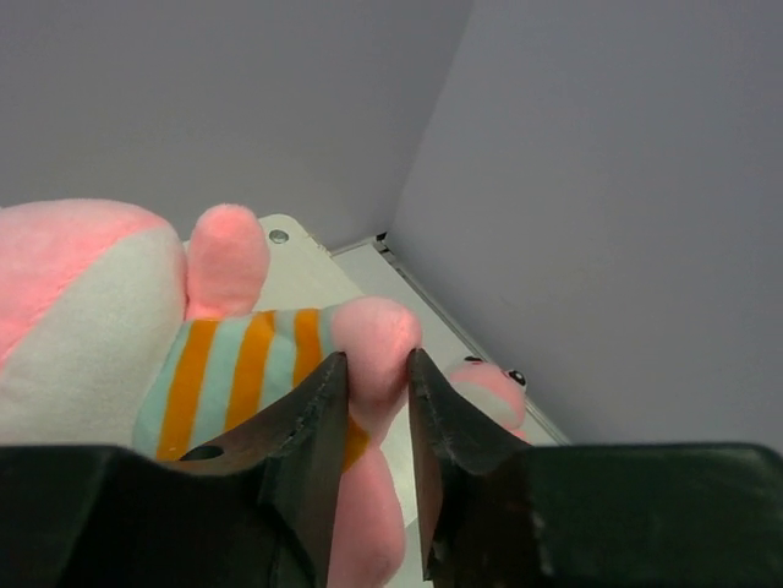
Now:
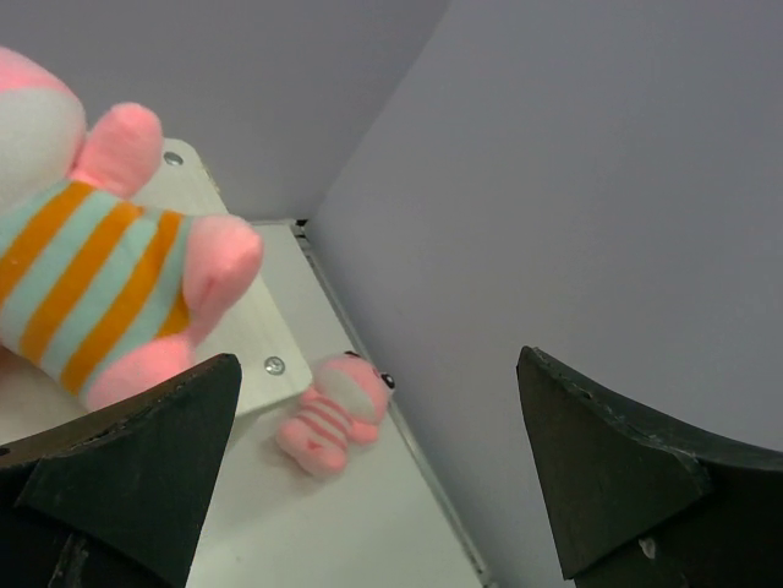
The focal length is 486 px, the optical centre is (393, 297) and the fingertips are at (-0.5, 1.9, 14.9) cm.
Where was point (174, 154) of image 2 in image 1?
[278, 232]
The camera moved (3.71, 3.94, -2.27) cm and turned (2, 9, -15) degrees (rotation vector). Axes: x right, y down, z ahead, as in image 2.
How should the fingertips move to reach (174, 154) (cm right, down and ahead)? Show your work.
In image 1: (278, 232)
Lens distortion: small
Corrected for the turn = (278, 232) rotated by (-2, -9, 15) degrees = (215, 207)
Parallax in y = 207 - 154 = 53 px
Pixels from centre = 207 - 297 = -90 px
Depth = (focal length · move down - pixels from centre · move ahead) / parallax = (486 · 3.94 - (-90) · (-2.27)) / 53 = (1914.84 - 204.3) / 53 = 1710.54 / 53 = 32.3 cm
Right of the camera ≈ -14.8 cm
Down from the camera ≈ -9.6 cm
From the fingertips = (right, down, depth) - fingertips = (-14.8, -9.6, 32.3) - (-0.5, 1.9, 14.9) = (-14.3, -11.5, 17.4) cm
Between the fingers? no
